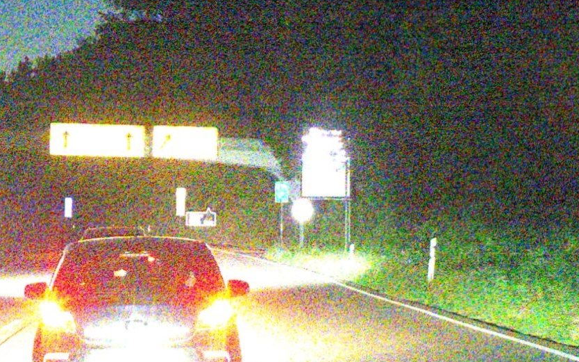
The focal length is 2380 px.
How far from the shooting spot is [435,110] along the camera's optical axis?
70.0 m

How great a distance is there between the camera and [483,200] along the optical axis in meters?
64.8

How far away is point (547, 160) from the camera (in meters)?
56.1

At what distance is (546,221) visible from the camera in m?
54.8

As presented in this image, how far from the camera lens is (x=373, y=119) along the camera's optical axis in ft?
262

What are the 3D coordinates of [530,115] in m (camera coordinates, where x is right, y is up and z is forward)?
(5.99, 1.61, 59.57)

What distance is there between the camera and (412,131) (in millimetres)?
70209

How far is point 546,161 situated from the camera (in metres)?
57.7

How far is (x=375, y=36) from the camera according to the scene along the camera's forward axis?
76.9 metres

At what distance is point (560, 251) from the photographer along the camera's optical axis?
48647mm

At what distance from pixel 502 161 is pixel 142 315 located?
47484mm

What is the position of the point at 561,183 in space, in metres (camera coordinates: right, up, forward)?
(6.25, -0.05, 54.98)

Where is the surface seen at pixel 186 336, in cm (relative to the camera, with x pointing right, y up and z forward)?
(-75, -112, 1719)
